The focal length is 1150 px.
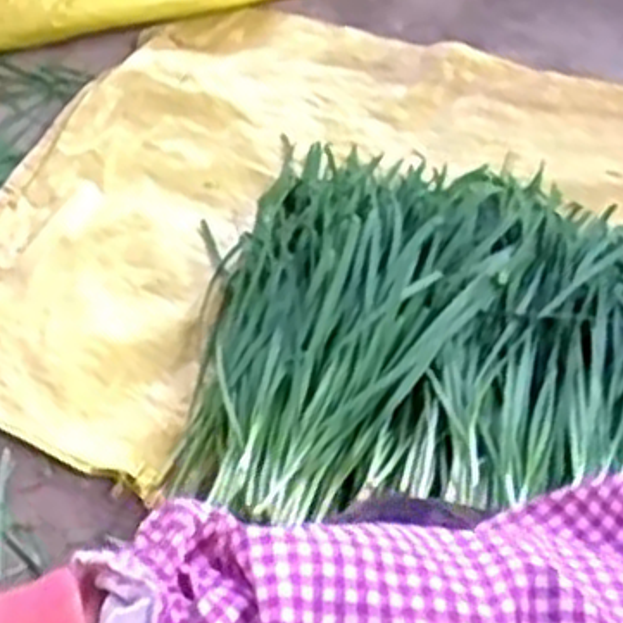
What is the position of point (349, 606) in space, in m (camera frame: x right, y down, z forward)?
(0.009, 0.075, 0.303)

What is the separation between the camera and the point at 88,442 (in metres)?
0.88

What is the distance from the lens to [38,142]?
1077 millimetres

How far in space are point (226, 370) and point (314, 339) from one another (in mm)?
72

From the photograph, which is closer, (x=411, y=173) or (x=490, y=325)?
(x=490, y=325)

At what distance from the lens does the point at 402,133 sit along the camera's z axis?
1079 mm

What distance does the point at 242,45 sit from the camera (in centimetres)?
117.5

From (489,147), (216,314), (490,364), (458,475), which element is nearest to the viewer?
(458,475)

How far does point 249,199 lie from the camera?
40.06 inches

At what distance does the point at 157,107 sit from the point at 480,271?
397 mm

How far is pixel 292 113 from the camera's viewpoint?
3.582 ft

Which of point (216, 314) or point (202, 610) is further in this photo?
point (216, 314)

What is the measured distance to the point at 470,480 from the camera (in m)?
0.73

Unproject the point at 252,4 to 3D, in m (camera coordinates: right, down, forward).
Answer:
(-0.063, -0.333, 1.221)

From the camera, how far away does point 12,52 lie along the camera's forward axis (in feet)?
3.92

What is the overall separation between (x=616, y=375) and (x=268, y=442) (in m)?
0.25

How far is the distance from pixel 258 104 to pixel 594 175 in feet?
1.06

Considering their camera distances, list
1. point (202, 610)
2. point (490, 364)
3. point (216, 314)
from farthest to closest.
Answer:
point (216, 314) → point (490, 364) → point (202, 610)

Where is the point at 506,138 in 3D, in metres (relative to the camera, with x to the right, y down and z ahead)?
(0.185, -0.164, 1.088)

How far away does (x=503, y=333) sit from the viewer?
2.729 ft

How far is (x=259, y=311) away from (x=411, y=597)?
577 mm

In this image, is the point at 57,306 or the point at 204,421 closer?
the point at 204,421

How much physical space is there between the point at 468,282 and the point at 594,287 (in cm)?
9.5
